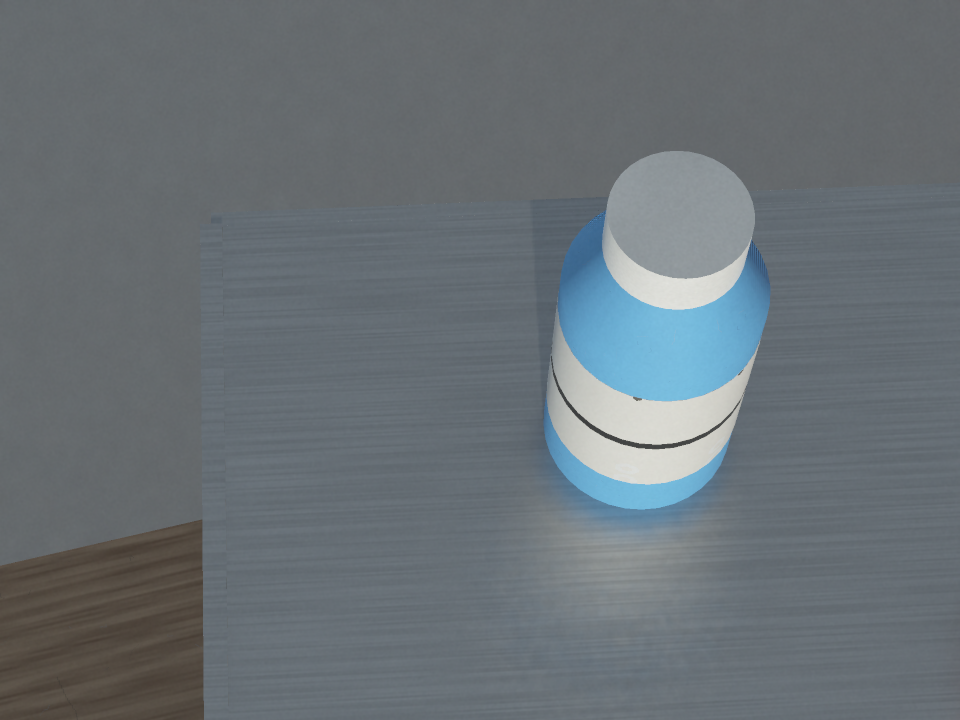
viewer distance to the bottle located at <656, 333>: 460 millimetres.
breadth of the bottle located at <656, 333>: 44 millimetres.
